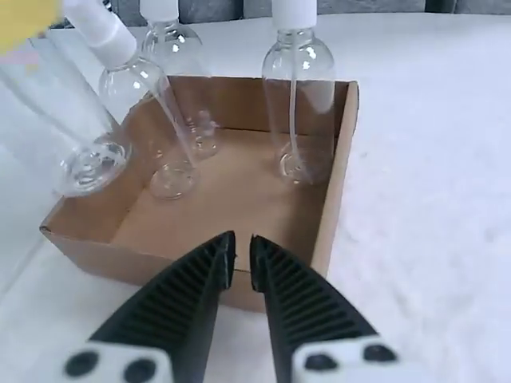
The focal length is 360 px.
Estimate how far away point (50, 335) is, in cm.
22.7
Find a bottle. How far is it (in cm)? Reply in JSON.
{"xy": [299, 69], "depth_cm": 19.2}
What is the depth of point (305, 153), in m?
0.24
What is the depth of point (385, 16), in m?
0.41
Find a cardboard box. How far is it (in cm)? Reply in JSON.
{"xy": [121, 234], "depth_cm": 26.2}
